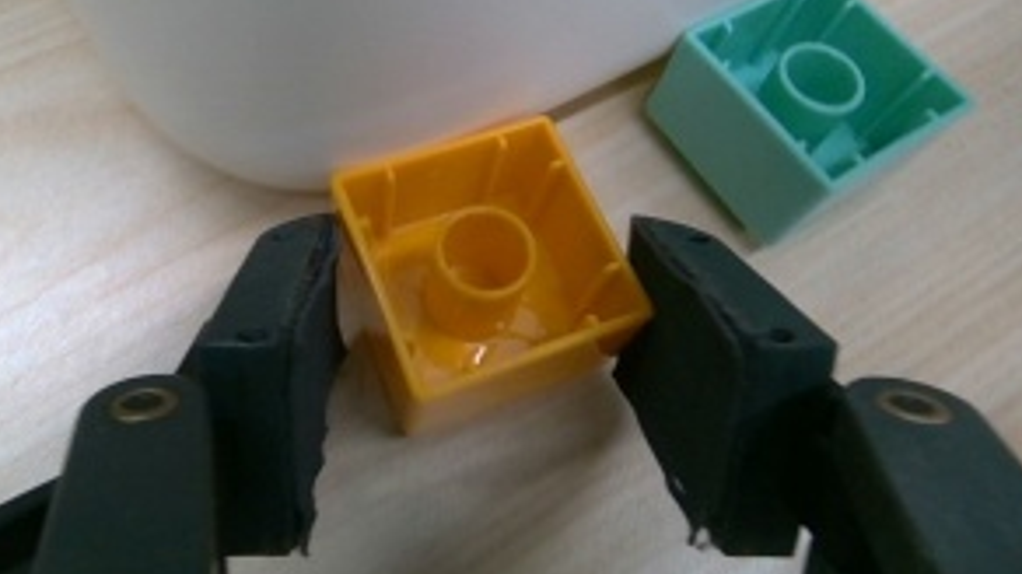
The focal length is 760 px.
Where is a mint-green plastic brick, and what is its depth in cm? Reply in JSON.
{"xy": [799, 96], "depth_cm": 11.1}
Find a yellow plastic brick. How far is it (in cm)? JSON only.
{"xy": [505, 299], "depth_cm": 8.5}
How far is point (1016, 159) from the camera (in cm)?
13.7
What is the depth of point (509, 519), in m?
0.103
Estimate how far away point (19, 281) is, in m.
0.113
